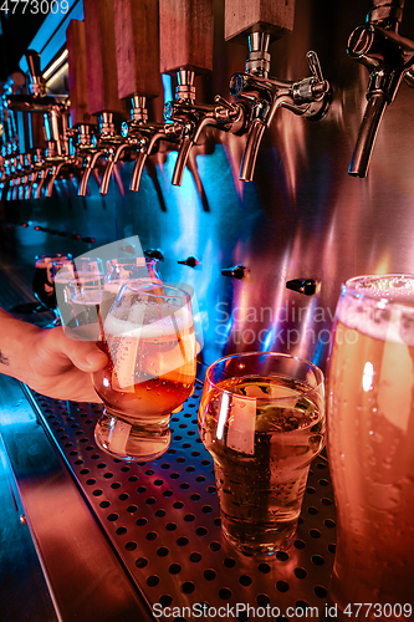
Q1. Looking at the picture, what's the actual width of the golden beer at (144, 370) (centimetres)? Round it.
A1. 8 centimetres

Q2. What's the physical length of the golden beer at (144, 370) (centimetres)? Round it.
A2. 14 centimetres

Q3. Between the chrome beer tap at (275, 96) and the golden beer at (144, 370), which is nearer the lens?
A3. the golden beer

